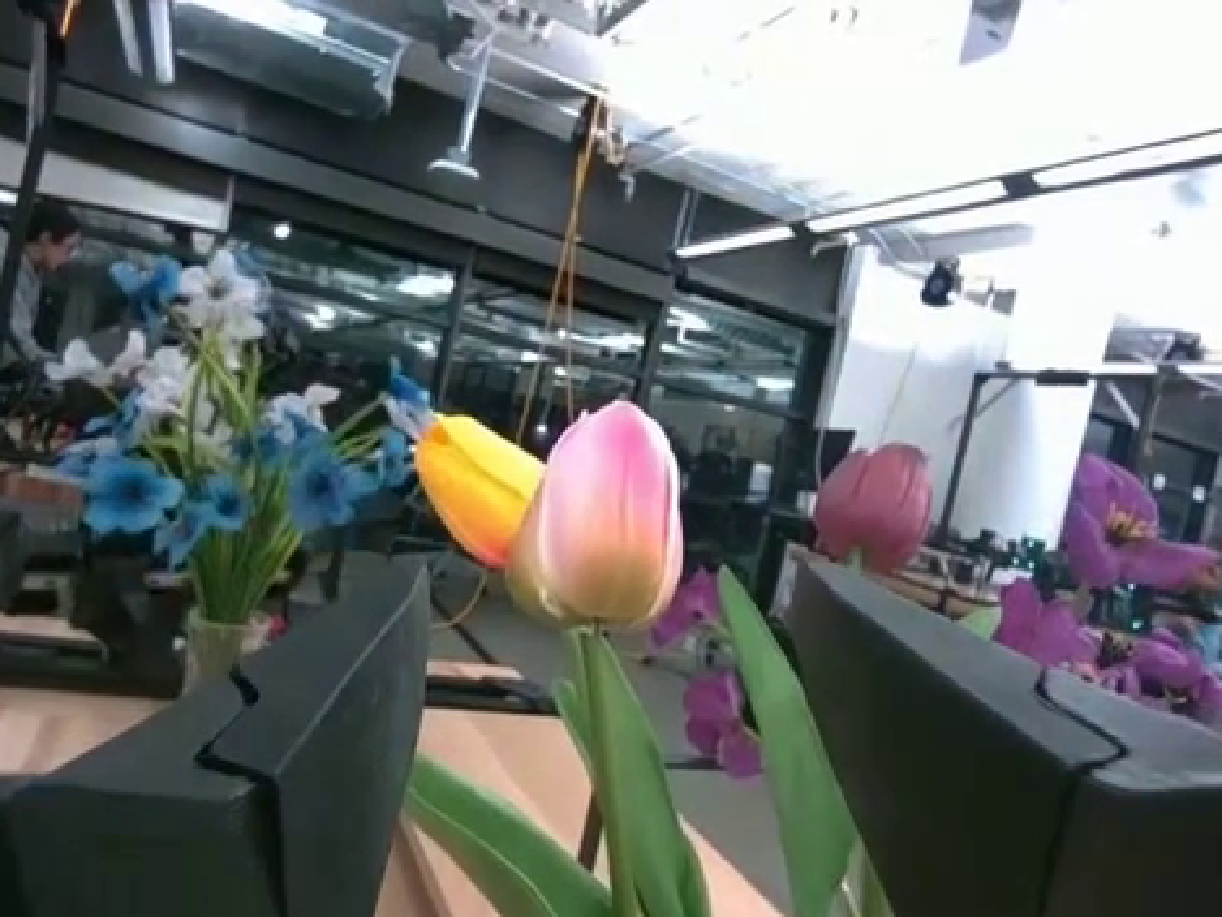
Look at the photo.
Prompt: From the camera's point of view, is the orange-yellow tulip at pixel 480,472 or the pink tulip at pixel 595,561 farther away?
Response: orange-yellow tulip

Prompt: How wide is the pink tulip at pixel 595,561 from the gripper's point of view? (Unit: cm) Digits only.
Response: 3.1

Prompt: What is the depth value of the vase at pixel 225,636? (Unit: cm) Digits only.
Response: 47.5

